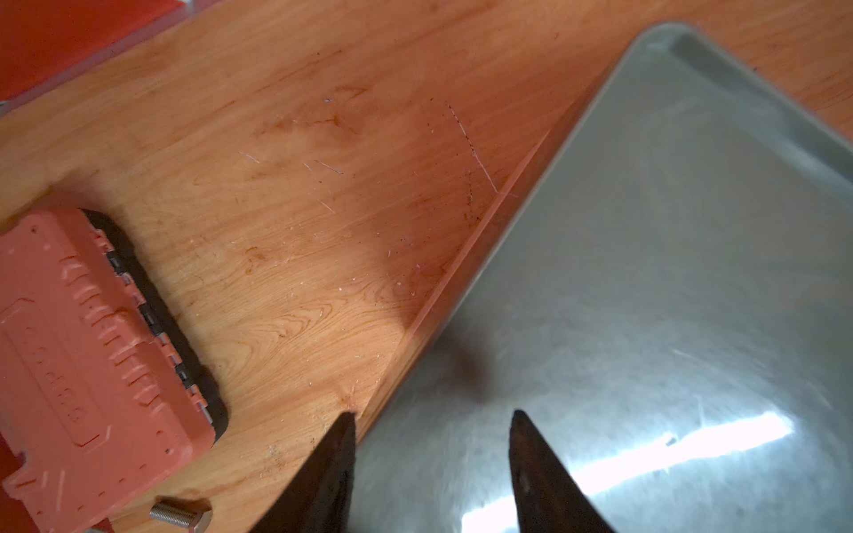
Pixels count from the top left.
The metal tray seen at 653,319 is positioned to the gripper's right.
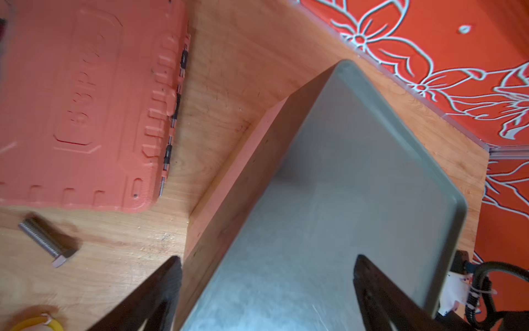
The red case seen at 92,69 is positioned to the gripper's left.
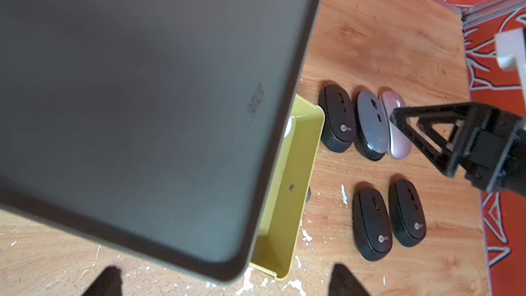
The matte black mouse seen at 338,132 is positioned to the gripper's right.
